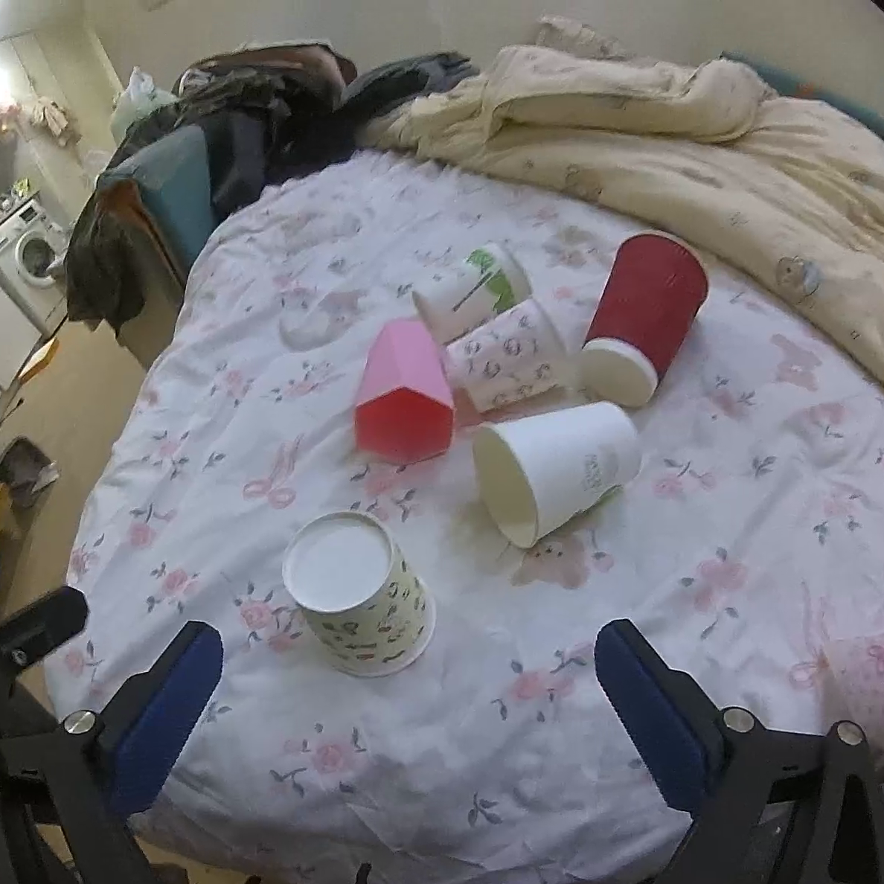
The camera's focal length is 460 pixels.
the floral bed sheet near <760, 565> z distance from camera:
20.6 cm
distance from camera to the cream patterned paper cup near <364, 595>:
19.0 cm
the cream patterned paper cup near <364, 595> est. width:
5.5 cm
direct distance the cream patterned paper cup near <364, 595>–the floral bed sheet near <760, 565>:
22.4 cm
